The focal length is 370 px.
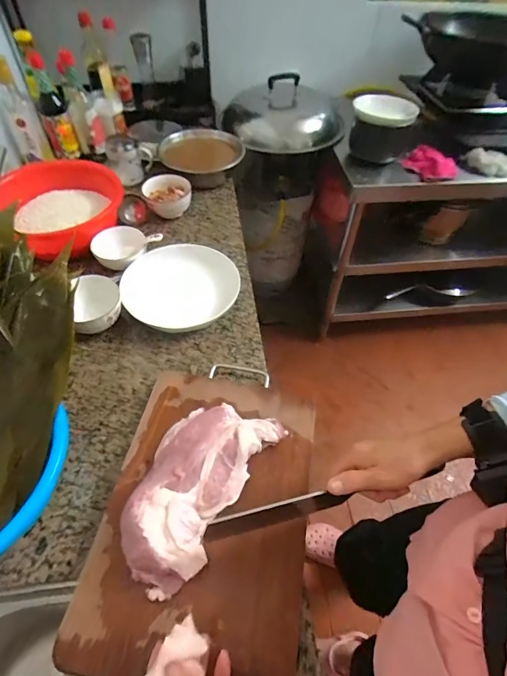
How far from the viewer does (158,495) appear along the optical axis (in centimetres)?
44.8

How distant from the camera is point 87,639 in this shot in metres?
0.396

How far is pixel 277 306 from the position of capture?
5.863 feet

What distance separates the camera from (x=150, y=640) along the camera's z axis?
1.292ft

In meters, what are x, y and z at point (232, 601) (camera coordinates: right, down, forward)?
(-0.024, 0.307, 0.427)

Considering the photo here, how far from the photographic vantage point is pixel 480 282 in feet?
5.005

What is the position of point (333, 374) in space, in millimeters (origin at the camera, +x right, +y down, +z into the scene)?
(346, 156, 1587)

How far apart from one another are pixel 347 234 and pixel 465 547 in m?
1.030

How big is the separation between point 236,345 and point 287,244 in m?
0.985

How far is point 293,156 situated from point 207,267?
2.200 ft

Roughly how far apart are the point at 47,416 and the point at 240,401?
0.275 metres

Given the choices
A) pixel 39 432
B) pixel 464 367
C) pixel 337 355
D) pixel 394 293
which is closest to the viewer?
pixel 39 432

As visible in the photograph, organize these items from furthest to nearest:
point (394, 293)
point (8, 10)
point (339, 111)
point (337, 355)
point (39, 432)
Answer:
point (337, 355), point (394, 293), point (339, 111), point (8, 10), point (39, 432)

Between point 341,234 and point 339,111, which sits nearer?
point 339,111

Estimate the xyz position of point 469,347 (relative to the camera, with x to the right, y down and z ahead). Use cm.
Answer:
(107.8, 4.9, 183.5)

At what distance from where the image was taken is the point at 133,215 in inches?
34.56

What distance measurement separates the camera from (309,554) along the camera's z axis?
1.115m

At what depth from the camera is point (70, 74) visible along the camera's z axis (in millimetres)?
953

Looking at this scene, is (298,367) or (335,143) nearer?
(335,143)

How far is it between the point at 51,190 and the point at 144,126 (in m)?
0.419

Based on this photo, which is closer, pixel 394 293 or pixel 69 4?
pixel 69 4

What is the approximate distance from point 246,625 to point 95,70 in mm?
1452

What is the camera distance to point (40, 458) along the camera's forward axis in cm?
50.3
